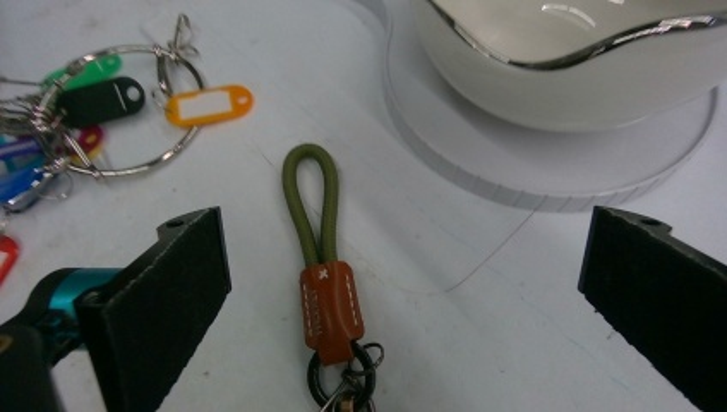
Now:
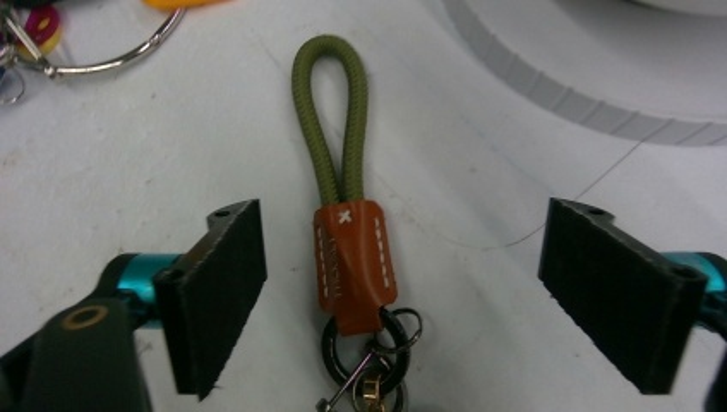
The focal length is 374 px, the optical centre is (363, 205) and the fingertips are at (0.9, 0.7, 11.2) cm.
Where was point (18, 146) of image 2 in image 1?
[62, 232]
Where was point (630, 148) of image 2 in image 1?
[527, 215]
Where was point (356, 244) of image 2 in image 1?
[332, 293]
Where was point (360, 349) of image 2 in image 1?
[338, 377]
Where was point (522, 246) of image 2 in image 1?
[456, 291]
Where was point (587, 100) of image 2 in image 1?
[490, 184]
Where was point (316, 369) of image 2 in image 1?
[304, 399]
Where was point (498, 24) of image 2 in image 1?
[427, 135]
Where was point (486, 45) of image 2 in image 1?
[421, 148]
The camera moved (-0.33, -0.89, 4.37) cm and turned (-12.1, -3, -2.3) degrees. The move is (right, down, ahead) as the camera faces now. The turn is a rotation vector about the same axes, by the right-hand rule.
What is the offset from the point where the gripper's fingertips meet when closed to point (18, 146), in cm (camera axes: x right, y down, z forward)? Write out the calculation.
Match in image 1: (62, 232)
Lens distortion: small
Corrected for the turn = (62, 232) rotated by (12.1, 3, 2.3) degrees = (91, 142)
Parallax in x = 91 - 18 = 73 px
Pixels from centre = 91 - 363 = -272 px
Depth = (focal length * move right - pixels from centre * move ahead) / parallax = (374 * (-0.33) - (-272) * 4.37) / 73 = (-123.42 - (-1188.64)) / 73 = 1065.22 / 73 = 14.6 cm
Right of the camera = (x - centre x) * depth / focal length = (18 - 363) * 14.6 / 374 = -13.5 cm
Down from the camera = (y - centre y) * depth / focal length = (146 - 205) * 14.6 / 374 = -2.3 cm
Offset = (right, down, depth) - fingertips = (-13.5, -2.3, 14.6) - (0.9, 0.7, 11.2) = (-14.4, -3.0, 3.4) cm
Would the fingertips close on that exact spot? no
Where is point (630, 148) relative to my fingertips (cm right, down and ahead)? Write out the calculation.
Match in image 1: (527, 215)
Lens distortion: small
Corrected for the turn = (527, 215) rotated by (12.1, 3, 2.3) degrees = (555, 142)
Parallax in x = 555 - 630 = -75 px
Pixels from centre = 555 - 363 = 192 px
Depth = (focal length * move right - pixels from centre * move ahead) / parallax = (374 * (-0.33) - 192 * 4.37) / (-75) = (-123.42 - 839.04) / (-75) = -962.46 / (-75) = 12.8 cm
Right of the camera = (x - centre x) * depth / focal length = (630 - 363) * 12.8 / 374 = 9.1 cm
Down from the camera = (y - centre y) * depth / focal length = (148 - 205) * 12.8 / 374 = -2.0 cm
Offset = (right, down, depth) - fingertips = (9.1, -2.0, 12.8) - (0.9, 0.7, 11.2) = (8.2, -2.7, 1.6) cm
Would the fingertips close on that exact spot? no
